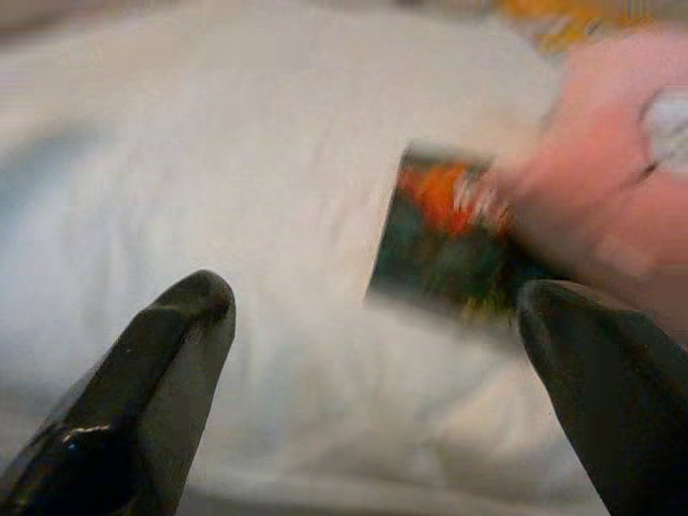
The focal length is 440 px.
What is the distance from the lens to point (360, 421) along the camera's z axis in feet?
0.858

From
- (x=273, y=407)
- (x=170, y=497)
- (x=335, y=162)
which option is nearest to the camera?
(x=170, y=497)

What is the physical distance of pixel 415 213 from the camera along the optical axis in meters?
0.334

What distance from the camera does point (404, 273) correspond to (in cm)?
29.2

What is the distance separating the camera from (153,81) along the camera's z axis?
0.459 m

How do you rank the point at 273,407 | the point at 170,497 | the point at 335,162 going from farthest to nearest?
the point at 335,162, the point at 273,407, the point at 170,497

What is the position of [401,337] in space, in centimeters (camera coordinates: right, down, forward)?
(3.5, 5.1, 27.1)

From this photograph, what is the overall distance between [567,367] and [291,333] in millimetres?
200

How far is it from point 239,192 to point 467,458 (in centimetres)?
24.3

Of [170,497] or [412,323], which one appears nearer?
[170,497]

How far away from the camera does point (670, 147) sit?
0.238 meters

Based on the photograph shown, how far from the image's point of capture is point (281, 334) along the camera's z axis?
10.55 inches

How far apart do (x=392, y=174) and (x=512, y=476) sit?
24.0 cm

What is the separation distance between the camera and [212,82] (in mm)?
477

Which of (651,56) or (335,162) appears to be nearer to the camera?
(651,56)

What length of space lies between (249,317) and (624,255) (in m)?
0.220

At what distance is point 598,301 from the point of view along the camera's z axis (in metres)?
0.081

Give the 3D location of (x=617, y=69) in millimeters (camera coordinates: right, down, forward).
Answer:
(178, -122, 281)

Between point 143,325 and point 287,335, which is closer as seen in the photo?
point 143,325

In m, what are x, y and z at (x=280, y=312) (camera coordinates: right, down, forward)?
(-0.041, 0.036, 0.274)

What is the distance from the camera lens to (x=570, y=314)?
83 millimetres
